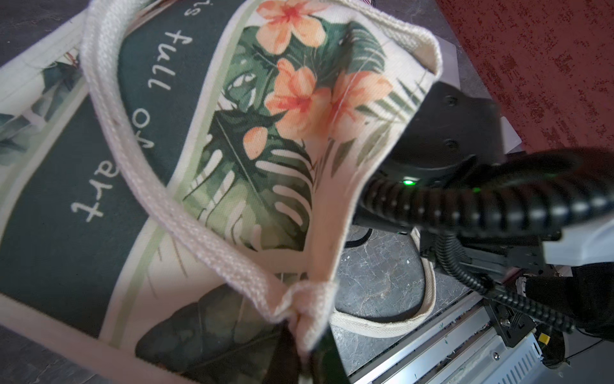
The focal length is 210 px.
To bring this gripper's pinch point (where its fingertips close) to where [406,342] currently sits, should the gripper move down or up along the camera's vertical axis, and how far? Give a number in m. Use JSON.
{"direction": "down", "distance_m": 0.144}

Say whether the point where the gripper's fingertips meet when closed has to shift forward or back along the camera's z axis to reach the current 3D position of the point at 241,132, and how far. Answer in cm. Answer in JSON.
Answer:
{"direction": "forward", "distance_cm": 1.9}

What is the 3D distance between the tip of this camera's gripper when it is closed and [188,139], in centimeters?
9.7

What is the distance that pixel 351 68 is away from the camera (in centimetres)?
9.9

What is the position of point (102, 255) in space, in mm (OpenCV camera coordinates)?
(-91, 27, 97)

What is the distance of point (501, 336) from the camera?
0.34m

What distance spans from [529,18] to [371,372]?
2.618 ft

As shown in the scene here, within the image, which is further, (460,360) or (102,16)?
(460,360)

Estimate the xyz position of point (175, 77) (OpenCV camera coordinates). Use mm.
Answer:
(-71, -58, 118)

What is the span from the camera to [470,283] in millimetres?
162

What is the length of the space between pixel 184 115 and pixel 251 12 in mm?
71

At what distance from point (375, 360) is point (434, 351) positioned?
0.315 feet

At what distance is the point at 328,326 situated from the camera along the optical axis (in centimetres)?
7.3

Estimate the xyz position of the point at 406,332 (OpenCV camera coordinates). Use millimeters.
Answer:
(142, 184, 299)

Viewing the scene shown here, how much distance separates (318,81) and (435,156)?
0.07 m

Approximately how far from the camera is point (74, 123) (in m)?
0.12

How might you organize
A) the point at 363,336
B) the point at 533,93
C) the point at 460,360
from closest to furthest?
the point at 363,336 → the point at 460,360 → the point at 533,93

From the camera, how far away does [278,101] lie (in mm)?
117

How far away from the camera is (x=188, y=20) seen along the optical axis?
0.418 ft

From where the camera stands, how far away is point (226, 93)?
0.12 metres

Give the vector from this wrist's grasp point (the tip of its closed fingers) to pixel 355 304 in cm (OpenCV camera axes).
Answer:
(6.8, 9.2, 19.3)

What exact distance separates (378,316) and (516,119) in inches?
25.60

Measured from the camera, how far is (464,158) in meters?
0.10

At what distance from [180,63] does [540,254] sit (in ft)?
0.79

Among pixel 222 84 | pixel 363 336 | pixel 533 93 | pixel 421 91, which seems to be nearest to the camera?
pixel 421 91

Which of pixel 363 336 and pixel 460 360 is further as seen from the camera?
pixel 460 360

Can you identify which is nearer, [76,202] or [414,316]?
[76,202]
